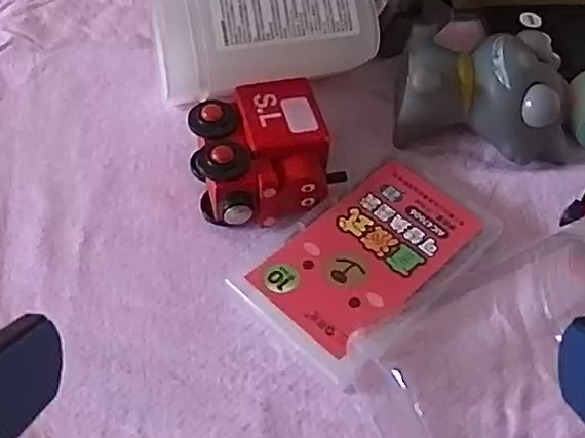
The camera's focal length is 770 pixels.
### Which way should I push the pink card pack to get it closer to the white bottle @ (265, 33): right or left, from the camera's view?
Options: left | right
left

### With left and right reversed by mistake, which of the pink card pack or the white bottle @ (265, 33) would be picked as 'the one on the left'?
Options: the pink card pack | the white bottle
the pink card pack

